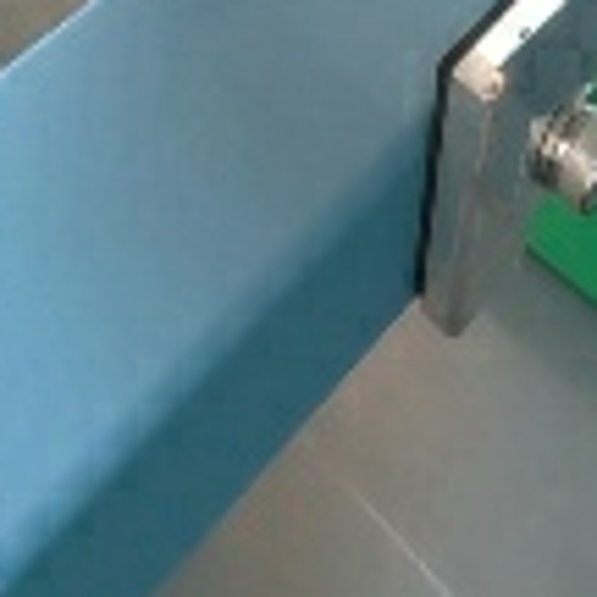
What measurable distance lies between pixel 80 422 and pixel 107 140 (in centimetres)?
3.3

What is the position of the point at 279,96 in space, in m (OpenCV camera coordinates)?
(-0.003, -0.021, 0.120)

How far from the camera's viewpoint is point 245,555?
1.065 ft

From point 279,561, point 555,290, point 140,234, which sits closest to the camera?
point 140,234

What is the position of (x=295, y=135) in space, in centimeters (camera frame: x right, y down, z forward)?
(0.0, -1.7, 11.7)

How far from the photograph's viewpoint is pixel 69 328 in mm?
104

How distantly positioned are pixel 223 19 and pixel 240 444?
0.047 meters

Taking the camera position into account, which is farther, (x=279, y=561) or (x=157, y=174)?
(x=279, y=561)

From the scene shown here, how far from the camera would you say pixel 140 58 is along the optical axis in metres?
0.125

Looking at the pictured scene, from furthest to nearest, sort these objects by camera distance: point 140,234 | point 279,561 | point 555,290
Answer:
point 555,290, point 279,561, point 140,234

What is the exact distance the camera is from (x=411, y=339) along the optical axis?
367mm

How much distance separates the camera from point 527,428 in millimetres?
349

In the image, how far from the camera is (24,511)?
0.095 metres

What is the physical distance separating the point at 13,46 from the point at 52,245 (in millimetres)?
372

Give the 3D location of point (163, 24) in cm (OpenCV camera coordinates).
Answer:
(-2.0, -3.0, 12.7)

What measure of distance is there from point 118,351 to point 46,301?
0.036ft

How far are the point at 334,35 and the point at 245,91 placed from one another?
0.015 m

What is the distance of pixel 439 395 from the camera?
355 mm

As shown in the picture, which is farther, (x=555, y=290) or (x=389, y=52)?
(x=555, y=290)

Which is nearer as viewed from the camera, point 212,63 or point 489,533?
point 212,63

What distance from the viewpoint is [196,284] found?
0.107 meters

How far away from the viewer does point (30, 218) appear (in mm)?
112
